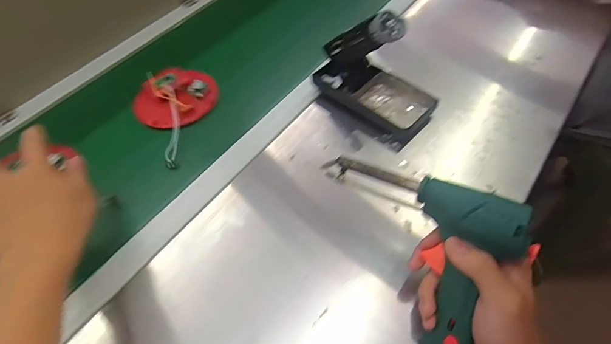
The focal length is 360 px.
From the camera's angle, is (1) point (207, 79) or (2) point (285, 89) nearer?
(1) point (207, 79)

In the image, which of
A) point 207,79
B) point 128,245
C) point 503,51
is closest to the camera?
point 128,245

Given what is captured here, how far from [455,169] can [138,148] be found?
44.2 cm

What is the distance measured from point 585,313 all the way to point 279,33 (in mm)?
1505

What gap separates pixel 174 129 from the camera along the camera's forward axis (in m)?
0.50

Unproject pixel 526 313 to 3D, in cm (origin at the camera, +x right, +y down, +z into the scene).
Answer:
(16.7, 10.7, 27.4)

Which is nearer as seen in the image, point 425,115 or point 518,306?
point 518,306

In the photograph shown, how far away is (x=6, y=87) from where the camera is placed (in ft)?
2.89

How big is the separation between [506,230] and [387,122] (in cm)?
22.9

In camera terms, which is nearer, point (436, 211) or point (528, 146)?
point (436, 211)

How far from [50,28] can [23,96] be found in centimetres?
18.2

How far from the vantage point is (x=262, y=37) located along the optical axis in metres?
0.83

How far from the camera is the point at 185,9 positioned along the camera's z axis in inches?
27.77

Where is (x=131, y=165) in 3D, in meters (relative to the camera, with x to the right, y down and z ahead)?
(-0.255, -0.009, 0.531)

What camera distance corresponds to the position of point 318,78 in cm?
52.3

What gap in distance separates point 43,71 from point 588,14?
1.23 meters

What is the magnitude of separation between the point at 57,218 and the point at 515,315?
39.1 centimetres

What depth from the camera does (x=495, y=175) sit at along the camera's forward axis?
0.43 metres

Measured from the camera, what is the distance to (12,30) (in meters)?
0.85

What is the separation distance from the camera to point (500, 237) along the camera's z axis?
27.9 cm

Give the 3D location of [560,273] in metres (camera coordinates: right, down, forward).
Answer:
(0.753, 0.301, 1.071)

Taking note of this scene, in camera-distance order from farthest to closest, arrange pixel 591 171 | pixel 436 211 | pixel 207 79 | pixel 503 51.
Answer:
pixel 503 51
pixel 591 171
pixel 207 79
pixel 436 211

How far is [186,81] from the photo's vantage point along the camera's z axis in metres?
0.55
